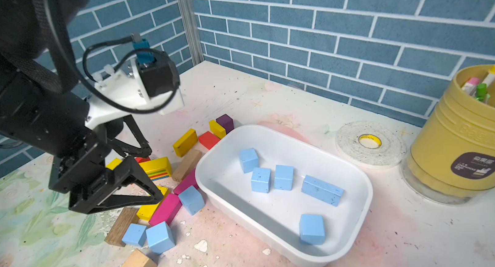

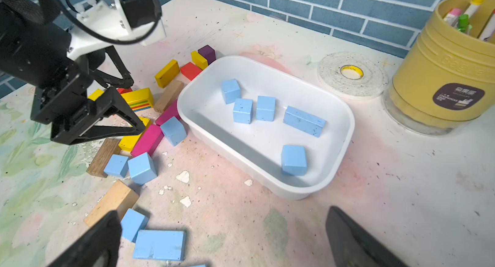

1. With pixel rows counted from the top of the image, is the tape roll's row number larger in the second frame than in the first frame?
no
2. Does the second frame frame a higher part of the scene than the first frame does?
no
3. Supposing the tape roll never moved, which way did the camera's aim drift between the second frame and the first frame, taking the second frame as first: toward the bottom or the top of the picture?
the top
